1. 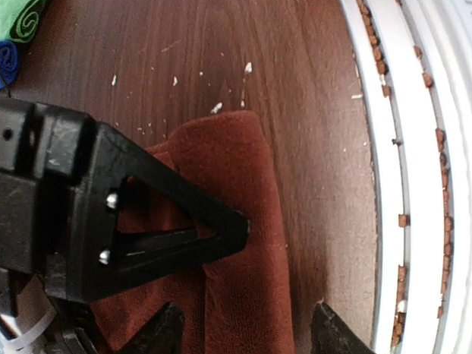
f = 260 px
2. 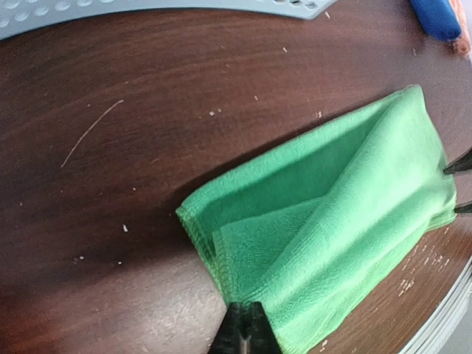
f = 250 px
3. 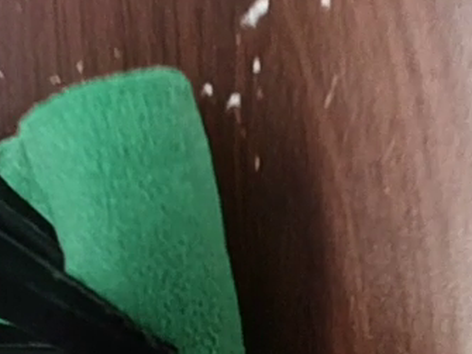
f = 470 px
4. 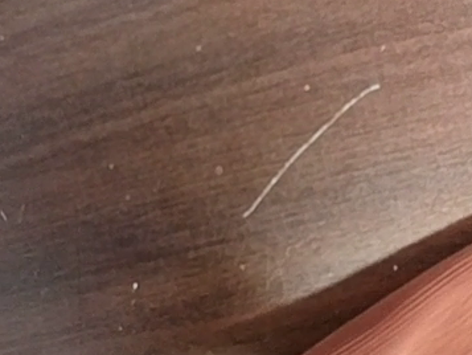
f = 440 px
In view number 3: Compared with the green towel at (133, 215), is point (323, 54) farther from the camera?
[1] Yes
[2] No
[1]
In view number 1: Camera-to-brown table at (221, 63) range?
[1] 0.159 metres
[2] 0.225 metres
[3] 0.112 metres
[1]
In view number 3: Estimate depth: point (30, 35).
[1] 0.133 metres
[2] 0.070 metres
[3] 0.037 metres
[1]
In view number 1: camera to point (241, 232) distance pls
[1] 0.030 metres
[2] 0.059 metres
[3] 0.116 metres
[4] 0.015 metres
[3]
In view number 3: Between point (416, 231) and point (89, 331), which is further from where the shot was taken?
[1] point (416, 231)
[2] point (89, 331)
[1]
